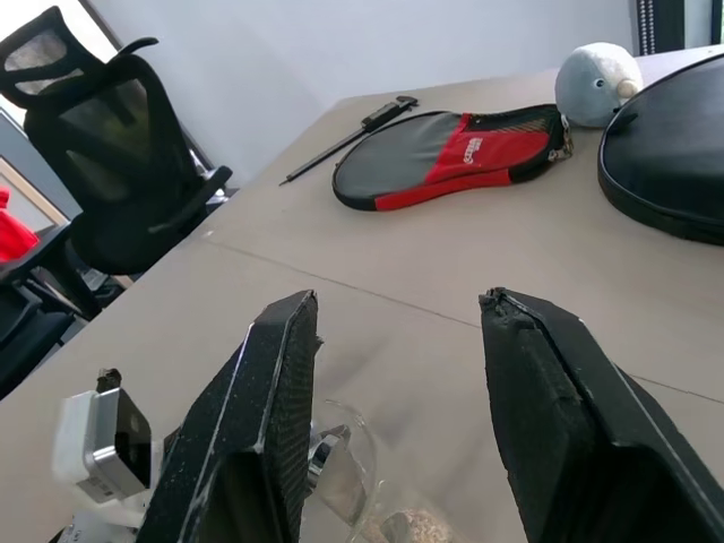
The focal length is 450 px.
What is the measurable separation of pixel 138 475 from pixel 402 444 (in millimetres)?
130

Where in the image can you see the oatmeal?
[410,527]

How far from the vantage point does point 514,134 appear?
0.419 metres

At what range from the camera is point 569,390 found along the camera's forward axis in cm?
6.2

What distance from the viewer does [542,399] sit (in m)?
0.064

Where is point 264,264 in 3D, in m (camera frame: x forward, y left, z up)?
(0.495, 0.100, 0.009)

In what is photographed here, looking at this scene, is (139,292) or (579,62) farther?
(139,292)

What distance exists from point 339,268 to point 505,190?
16.5 centimetres

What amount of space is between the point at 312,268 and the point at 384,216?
0.090 meters

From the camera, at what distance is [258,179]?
726 millimetres

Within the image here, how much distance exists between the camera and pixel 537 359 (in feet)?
0.222

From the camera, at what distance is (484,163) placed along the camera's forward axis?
0.413 m

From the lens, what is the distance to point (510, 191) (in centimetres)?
39.2

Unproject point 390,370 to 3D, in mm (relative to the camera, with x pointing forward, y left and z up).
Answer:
(293, -23, -64)

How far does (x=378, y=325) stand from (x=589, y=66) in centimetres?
27.2

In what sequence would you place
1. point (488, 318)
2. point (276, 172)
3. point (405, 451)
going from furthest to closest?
point (276, 172) → point (405, 451) → point (488, 318)

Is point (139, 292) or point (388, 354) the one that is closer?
point (388, 354)

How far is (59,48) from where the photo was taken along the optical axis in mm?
926
